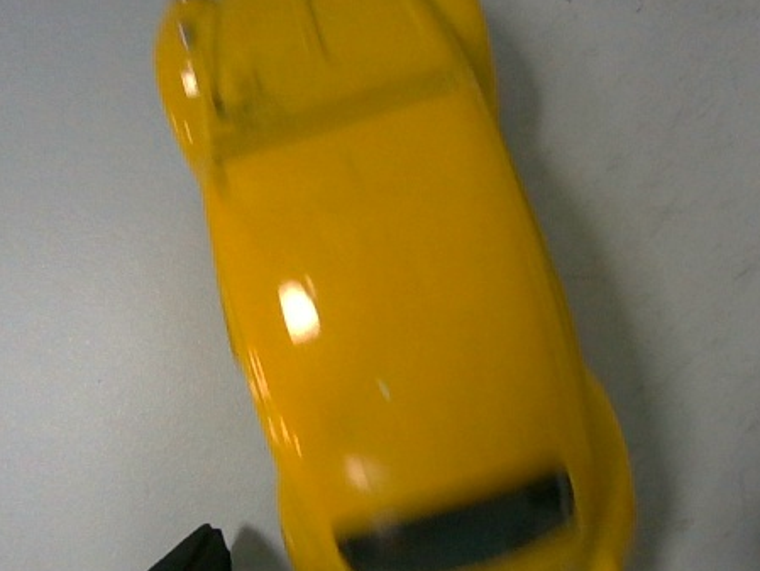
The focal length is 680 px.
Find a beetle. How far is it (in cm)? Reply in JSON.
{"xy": [403, 343], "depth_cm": 7.4}
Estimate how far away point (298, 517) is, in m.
0.085
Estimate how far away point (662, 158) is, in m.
0.109
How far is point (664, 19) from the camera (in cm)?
11.1
